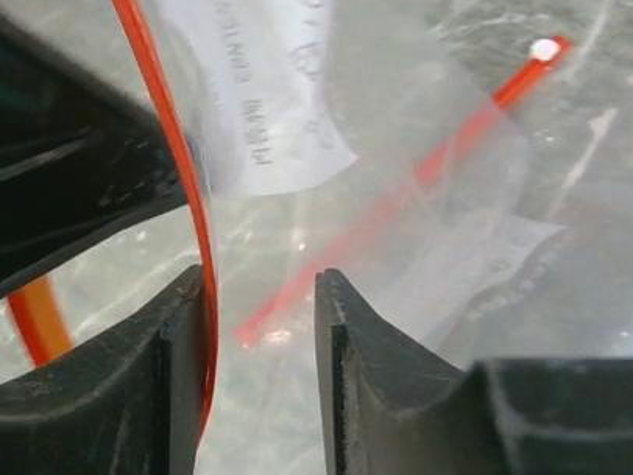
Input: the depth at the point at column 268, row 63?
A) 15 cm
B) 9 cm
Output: A
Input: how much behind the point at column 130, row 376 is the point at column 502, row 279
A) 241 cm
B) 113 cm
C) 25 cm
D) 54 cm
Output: C
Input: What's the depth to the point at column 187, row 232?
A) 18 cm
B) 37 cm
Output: B
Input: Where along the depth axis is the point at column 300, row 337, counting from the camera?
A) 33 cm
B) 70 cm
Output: A
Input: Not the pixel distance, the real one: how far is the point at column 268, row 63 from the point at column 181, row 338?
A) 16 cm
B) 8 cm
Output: B
